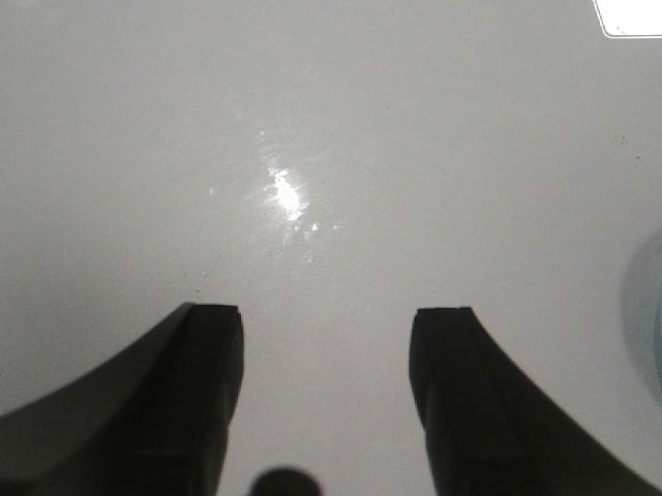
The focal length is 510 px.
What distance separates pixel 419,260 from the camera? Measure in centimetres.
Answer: Depth: 36 centimeters.
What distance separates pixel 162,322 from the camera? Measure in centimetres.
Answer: Depth: 10 centimeters.
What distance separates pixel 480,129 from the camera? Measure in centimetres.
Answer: Depth: 41 centimeters.
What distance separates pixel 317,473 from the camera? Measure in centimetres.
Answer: Depth: 30 centimeters.
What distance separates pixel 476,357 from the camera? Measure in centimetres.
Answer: Depth: 10 centimeters.
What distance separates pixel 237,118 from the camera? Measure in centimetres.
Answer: Depth: 42 centimeters.
